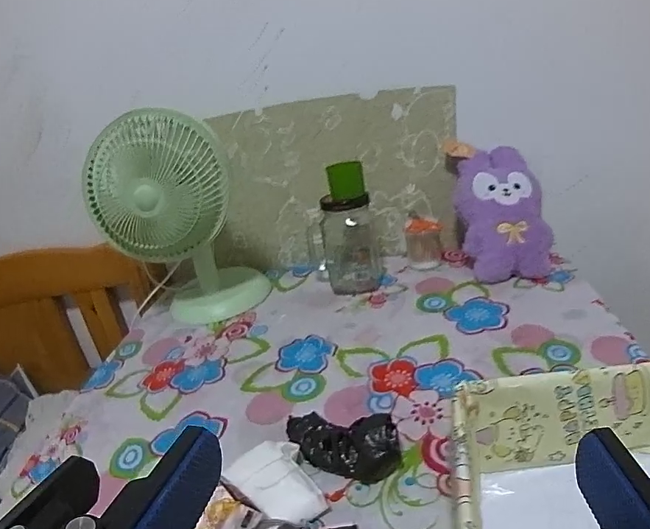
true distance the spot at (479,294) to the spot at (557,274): 0.136 m
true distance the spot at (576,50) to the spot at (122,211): 0.734 m
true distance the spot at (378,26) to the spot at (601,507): 0.718 m
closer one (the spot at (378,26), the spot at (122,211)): the spot at (122,211)
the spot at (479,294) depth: 0.598 m
